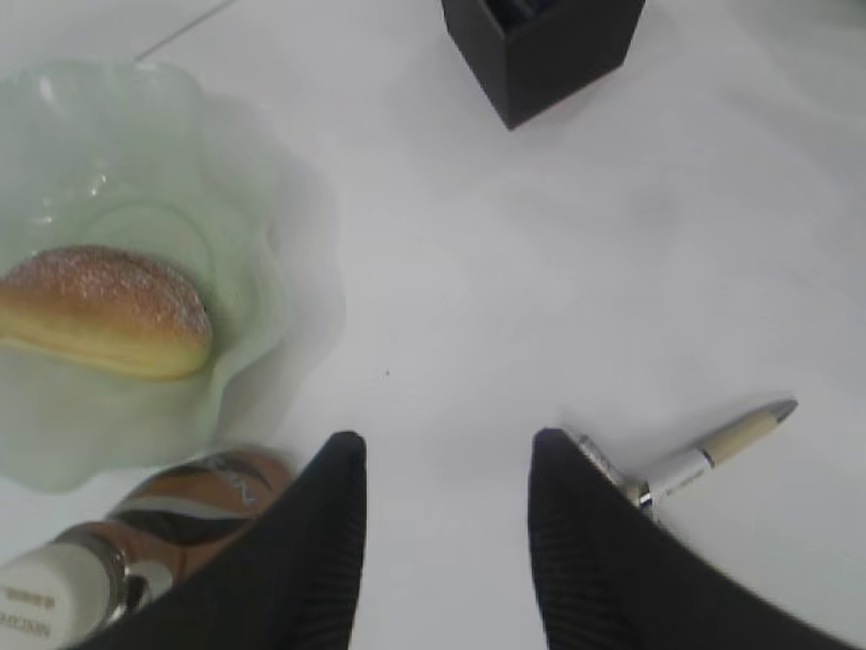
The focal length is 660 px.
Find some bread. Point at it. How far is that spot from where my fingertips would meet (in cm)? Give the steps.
Where the fingertips would meet: pixel (446, 478), depth ~ 12.0 cm
Bread: pixel (95, 305), depth ~ 31.4 cm
Ahead = object depth - fingertip depth = 31.4 - 12.0 = 19.4 cm
Right of the fingertips ~ -16.1 cm
Down from the fingertips ~ -3.1 cm
Distance = sqrt(ahead**2 + right**2 + down**2) = sqrt(19.4**2 + (-16.1)**2 + (-3.1)**2) = 25.4 cm
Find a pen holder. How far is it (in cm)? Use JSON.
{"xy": [531, 50], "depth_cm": 28.3}
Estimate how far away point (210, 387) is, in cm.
33.2
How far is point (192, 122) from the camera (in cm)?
34.5
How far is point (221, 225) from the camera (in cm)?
37.2
